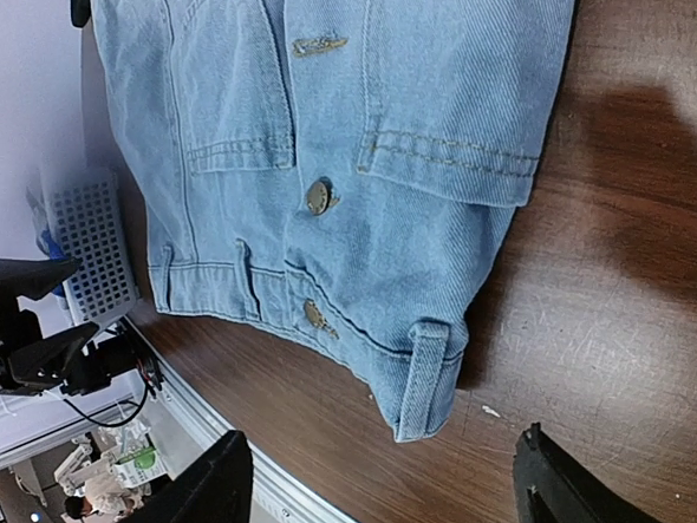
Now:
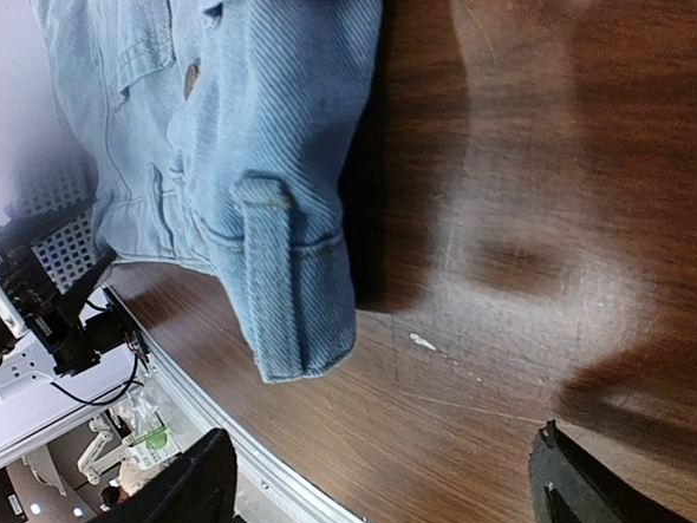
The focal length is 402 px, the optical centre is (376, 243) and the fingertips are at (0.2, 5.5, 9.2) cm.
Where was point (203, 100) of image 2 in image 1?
[355, 234]
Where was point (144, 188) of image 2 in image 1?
[231, 259]
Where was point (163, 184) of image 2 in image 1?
[253, 261]
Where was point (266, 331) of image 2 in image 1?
[411, 411]
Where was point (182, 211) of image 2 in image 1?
[290, 295]
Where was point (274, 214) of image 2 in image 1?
[438, 343]
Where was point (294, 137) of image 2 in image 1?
[465, 303]
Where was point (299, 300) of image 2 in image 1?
[436, 391]
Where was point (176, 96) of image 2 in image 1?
[289, 195]
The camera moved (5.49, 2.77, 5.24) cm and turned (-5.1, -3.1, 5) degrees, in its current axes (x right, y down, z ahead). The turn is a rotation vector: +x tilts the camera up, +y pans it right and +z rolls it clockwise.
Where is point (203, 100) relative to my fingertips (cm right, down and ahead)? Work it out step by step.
Same point in image 1: (355, 234)
Lens distortion: too large to triangulate
Estimated depth ≈ 11.5 cm
Right of the camera ≈ -5.5 cm
Down from the camera ≈ -4.6 cm
Offset = (right, down, depth) − fingertips = (-5.5, -4.6, 11.5) − (0.2, 5.5, 9.2) = (-5.7, -10.1, 2.3) cm
Between the fingers? no
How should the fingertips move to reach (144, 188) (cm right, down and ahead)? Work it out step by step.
Same point in image 1: (231, 259)
Lens distortion: too large to triangulate
Estimated depth ≈ 22.0 cm
Right of the camera ≈ -14.5 cm
Down from the camera ≈ -3.4 cm
Offset = (right, down, depth) − fingertips = (-14.5, -3.4, 22.0) − (0.2, 5.5, 9.2) = (-14.7, -8.9, 12.8) cm
Between the fingers? no
